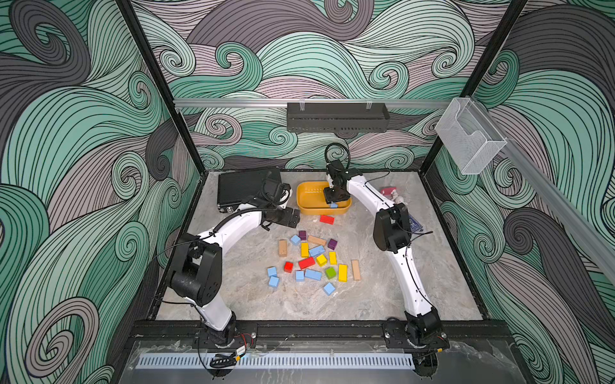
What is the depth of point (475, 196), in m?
0.92
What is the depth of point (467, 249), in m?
0.96
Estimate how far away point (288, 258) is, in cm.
92.5
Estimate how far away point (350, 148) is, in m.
1.18
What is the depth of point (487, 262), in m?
0.86
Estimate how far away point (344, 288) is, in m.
0.85
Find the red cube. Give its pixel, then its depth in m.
(288, 267), 0.883 m
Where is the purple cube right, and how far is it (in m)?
(332, 243), 0.947 m
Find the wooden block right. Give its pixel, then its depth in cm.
(356, 267), 89.1 cm
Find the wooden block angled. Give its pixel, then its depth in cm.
(311, 238), 97.6 cm
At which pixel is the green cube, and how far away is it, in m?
(330, 273), 0.871 m
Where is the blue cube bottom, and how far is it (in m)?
(329, 289), 0.824 m
